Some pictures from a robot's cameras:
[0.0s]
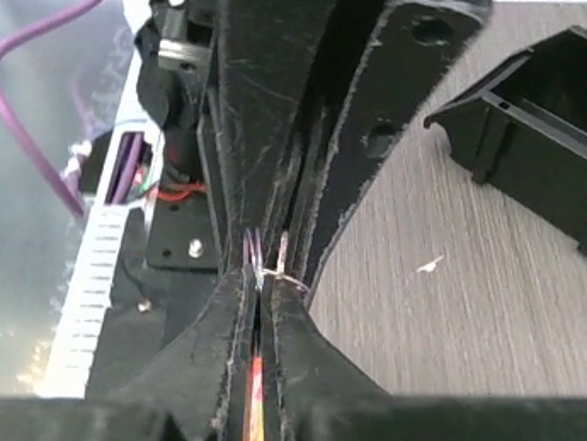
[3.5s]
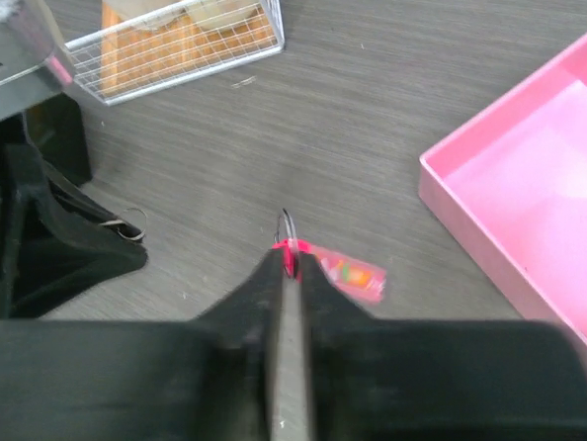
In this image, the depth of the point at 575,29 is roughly 0.291 m.
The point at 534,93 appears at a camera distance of 0.240 m.
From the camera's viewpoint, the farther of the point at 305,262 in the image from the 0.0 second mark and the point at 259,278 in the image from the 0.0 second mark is the point at 305,262 in the image from the 0.0 second mark.
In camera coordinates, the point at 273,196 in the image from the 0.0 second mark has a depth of 0.166 m.
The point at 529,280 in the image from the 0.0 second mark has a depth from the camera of 0.449 m.
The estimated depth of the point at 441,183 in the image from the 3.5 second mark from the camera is 0.219 m.
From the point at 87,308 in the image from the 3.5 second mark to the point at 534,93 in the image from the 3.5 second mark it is 0.388 m.
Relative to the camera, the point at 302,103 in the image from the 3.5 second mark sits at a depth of 0.340 m.
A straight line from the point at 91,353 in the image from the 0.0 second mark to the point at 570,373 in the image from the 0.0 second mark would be 0.292 m long.
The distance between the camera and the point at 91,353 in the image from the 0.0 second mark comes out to 0.408 m.
